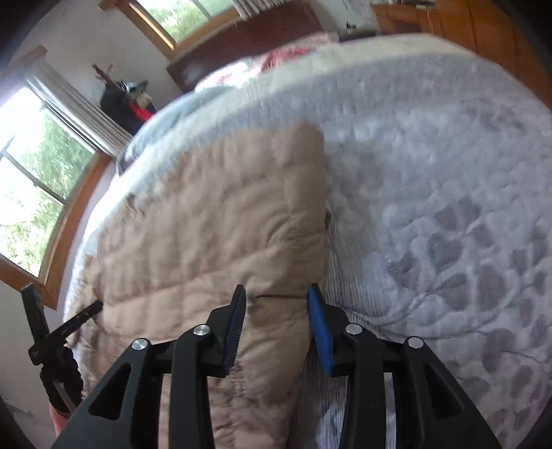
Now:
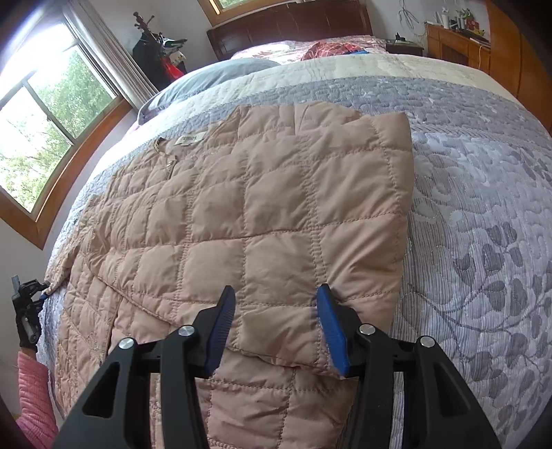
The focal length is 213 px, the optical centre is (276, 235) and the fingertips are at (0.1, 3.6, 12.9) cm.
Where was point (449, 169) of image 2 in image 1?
[381, 157]
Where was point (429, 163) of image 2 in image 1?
[355, 160]
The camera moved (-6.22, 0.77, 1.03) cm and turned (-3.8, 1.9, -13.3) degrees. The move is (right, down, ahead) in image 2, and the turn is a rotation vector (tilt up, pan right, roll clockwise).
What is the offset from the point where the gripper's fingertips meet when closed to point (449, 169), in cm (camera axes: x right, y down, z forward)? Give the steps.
In image 1: (381, 157)
Lens distortion: too large to triangulate
Depth by eye ≈ 13.6 cm
Right of the camera ≈ 15.5 cm
Down from the camera ≈ -5.9 cm
Offset = (right, down, depth) − fingertips = (15.5, -5.9, 13.6) − (0.1, 3.6, 12.9) = (15.4, -9.5, 0.7) cm
Would closing now pinch that exact spot? no
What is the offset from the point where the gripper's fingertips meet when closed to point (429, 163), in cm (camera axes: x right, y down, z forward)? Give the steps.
In image 1: (355, 160)
Lens distortion: too large to triangulate
Depth by eye ≈ 14.6 cm
Right of the camera ≈ 13.6 cm
Down from the camera ≈ -6.4 cm
Offset = (right, down, depth) − fingertips = (13.6, -6.4, 14.6) − (0.1, 3.6, 12.9) = (13.5, -10.0, 1.7) cm
Would closing now pinch that exact spot? no
